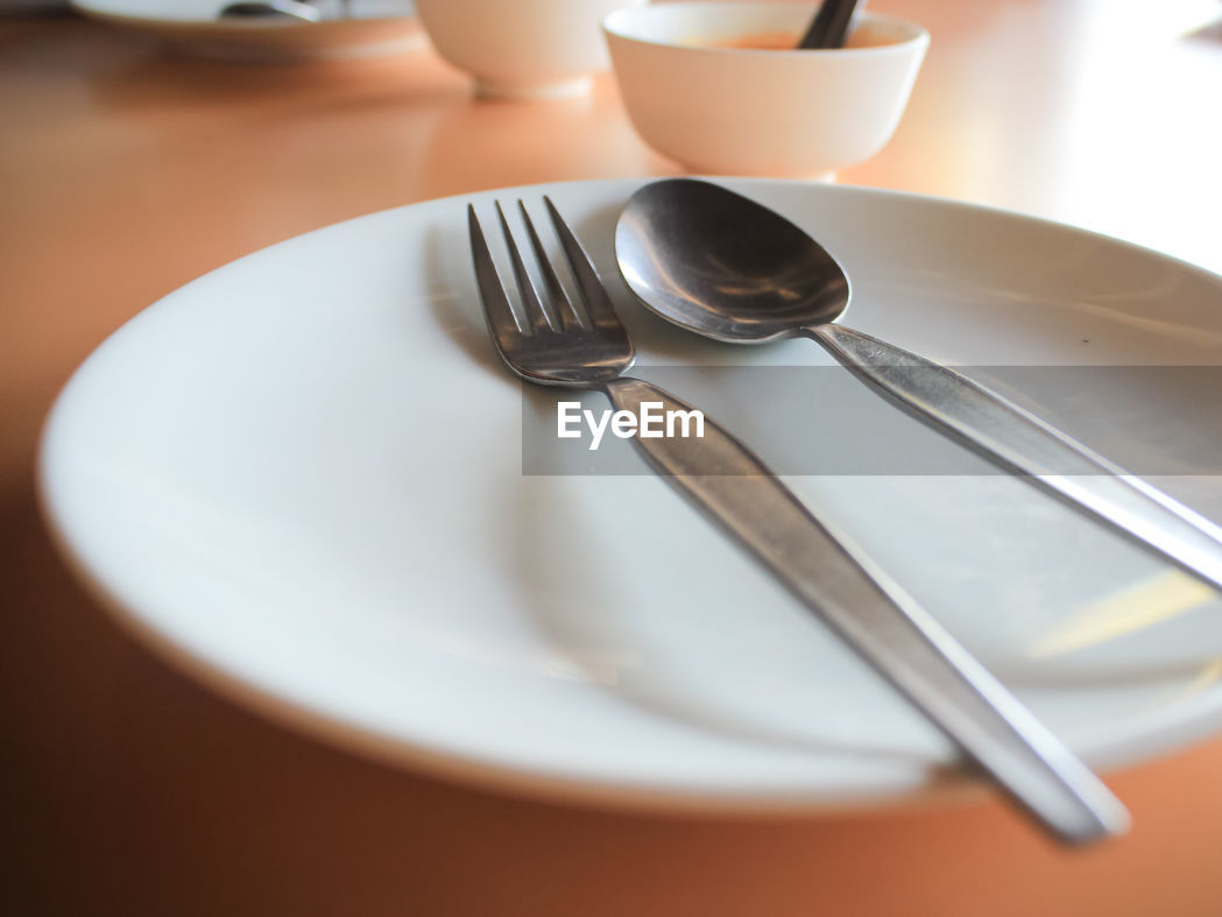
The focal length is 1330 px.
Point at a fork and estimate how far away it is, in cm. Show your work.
Location: (784, 537)
Edge pixels: (467, 214), (1120, 832)
Apparent size = √((1120 − 467)² + (832 − 214)²) = 899 px
Real size ≈ 13.7 cm
Depth = focal length × real size ÷ apparent size = 1330 × 13.7 ÷ 899 = 20.3 cm
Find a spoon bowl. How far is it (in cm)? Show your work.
Location: (727, 265)
Edge pixels: (619, 224), (846, 307)
Apparent size = √((846 − 619)² + (307 − 224)²) = 242 px
Real size ≈ 5.6 cm
Depth = focal length × real size ÷ apparent size = 1330 × 5.6 ÷ 242 = 30.8 cm
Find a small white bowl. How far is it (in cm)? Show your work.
Location: (760, 86)
Edge pixels: (616, 73), (905, 101)
Apparent size = √((905 − 616)² + (101 − 73)²) = 290 px
Real size ≈ 8.5 cm
Depth = focal length × real size ÷ apparent size = 1330 × 8.5 ÷ 290 = 39.0 cm
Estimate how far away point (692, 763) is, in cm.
16.4
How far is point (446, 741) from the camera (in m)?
0.17
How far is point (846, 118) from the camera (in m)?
0.39
